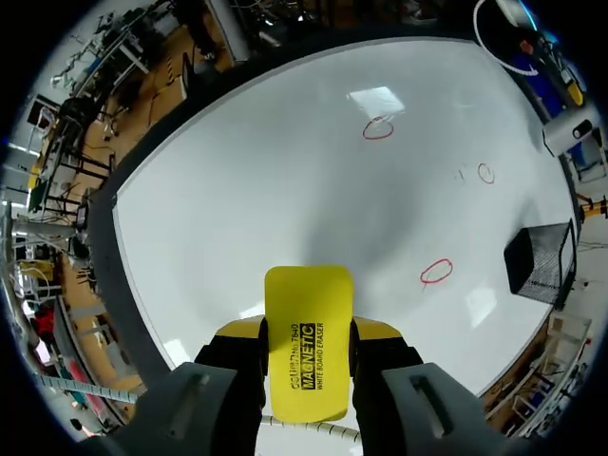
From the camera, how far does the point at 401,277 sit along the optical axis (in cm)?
17.5

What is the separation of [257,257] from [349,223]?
9.2 centimetres

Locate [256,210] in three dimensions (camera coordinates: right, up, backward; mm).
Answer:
(-51, 21, -190)

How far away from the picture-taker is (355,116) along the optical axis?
0.616ft

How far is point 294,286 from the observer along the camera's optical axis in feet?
0.320

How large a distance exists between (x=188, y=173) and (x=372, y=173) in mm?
207

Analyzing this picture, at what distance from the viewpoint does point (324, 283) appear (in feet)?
0.322

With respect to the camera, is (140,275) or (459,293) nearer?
(459,293)

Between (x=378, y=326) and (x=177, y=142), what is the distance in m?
0.296

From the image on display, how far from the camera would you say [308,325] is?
3.60 inches

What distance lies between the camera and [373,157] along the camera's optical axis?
0.184m

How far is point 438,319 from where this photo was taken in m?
0.168

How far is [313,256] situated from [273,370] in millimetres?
112

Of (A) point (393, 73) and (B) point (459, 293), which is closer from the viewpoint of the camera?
(B) point (459, 293)

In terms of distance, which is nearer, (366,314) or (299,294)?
(299,294)

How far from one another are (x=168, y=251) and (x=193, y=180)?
0.294ft

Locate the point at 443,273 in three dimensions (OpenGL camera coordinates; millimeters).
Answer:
(139, -42, -171)

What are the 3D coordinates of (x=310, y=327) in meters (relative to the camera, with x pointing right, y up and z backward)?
(0.001, -0.047, -0.091)

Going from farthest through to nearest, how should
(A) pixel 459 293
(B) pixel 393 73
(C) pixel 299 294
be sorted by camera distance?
(B) pixel 393 73, (A) pixel 459 293, (C) pixel 299 294

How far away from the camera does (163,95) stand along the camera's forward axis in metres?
1.109

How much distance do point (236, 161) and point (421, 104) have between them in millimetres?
234

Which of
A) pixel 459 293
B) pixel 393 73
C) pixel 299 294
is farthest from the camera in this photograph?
pixel 393 73

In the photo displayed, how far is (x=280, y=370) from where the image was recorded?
3.37 inches
